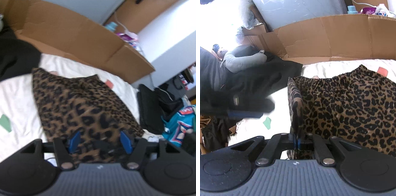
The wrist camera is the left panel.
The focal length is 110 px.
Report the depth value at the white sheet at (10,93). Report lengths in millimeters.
267 mm

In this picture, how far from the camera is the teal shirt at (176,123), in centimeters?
54.2 cm

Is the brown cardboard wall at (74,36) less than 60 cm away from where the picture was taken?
Yep

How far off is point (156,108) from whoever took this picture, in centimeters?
63.7 cm

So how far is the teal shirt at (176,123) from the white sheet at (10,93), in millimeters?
822 mm

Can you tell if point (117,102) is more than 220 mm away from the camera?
Yep

